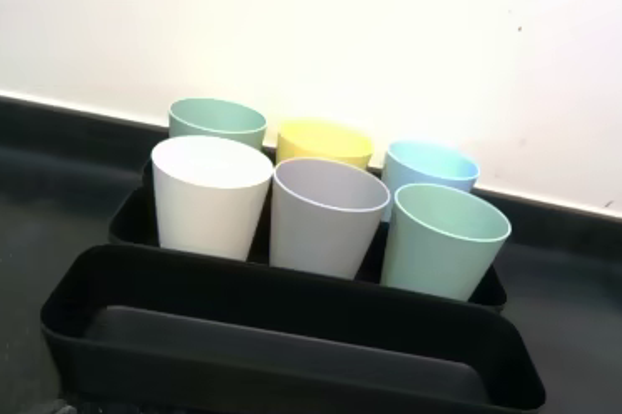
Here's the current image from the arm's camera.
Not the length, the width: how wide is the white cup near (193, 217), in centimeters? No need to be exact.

7 cm wide.

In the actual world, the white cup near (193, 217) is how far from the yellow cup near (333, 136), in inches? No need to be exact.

I'd say 7 in.

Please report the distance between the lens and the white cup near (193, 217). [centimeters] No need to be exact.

Around 33 cm.

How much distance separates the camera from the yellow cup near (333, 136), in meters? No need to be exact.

Around 0.45 m.

